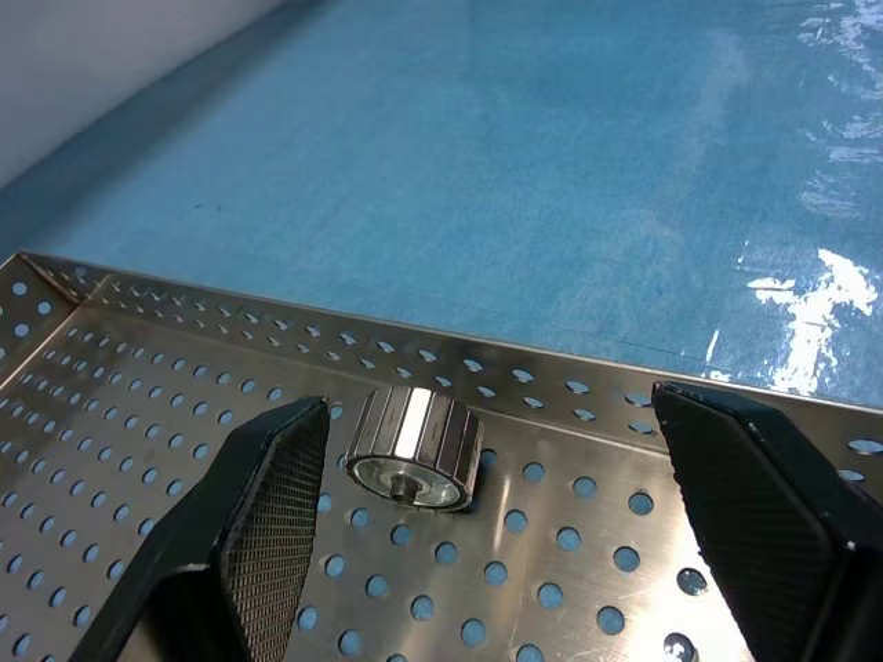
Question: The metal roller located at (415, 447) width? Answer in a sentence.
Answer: A grasp on the metal roller located at (415, 447) requires a jaw opening of about 39 mm.

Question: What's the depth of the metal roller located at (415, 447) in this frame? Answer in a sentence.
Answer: The metal roller located at (415, 447) has a depth from the camera of 162 mm.

